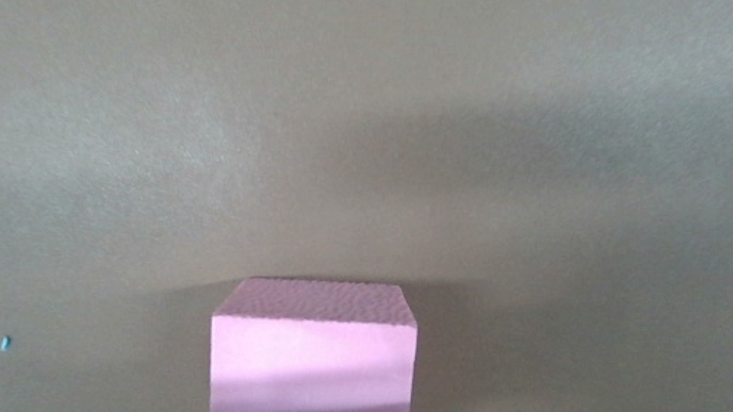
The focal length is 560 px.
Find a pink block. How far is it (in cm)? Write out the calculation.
Position in the image: (312, 357)
Opposite edges: (211, 392), (410, 402)
Size in pixels = √((410 - 211)² + (402 - 392)²) = 199 px
Physical size ≈ 5.9 cm
Distance = focal length · physical size / size in pixels = 560 · 5.9 / 199 = 16.6 cm
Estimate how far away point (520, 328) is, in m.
0.225
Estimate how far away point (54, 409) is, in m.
0.232
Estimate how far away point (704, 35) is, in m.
0.207
